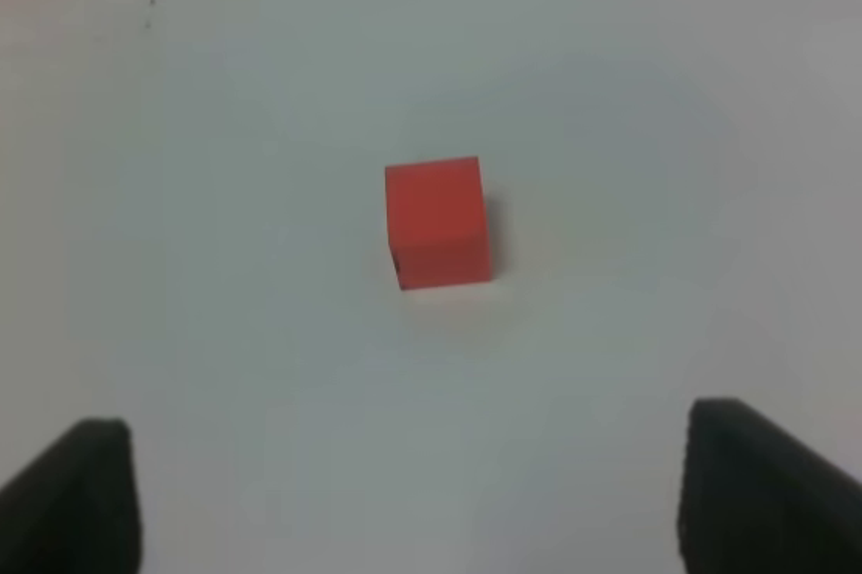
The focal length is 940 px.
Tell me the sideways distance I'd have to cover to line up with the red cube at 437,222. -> It's 3.1 centimetres right.
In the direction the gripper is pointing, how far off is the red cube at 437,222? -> I'd say 23.4 centimetres.
